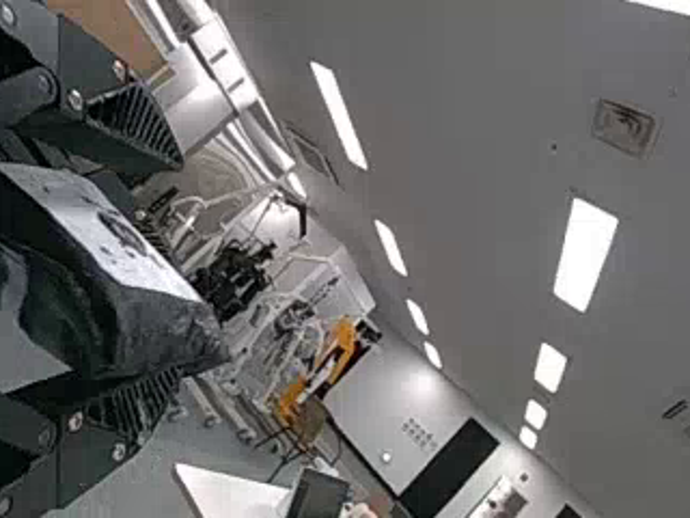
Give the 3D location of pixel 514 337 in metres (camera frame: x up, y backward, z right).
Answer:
(-0.866, -5.167, 1.858)

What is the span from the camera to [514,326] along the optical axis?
4958mm

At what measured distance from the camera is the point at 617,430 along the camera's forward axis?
4829 millimetres

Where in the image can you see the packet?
(128, 324)

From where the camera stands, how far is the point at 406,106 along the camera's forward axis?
345.0 centimetres

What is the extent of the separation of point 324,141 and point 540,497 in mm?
7004

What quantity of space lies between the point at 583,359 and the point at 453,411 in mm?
4494

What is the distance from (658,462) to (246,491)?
493.3 cm

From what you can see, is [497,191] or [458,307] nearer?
[497,191]

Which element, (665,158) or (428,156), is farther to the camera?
(428,156)

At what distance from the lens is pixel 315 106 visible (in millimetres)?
4794

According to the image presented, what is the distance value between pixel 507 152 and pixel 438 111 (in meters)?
0.576

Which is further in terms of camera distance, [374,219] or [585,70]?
[374,219]

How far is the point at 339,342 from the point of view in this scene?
6.452 m

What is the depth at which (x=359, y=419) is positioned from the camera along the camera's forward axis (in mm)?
8276

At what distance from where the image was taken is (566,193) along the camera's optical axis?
9.089 ft

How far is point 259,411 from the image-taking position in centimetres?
555.7

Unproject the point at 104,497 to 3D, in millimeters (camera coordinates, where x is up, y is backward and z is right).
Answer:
(-1048, -2032, -1057)
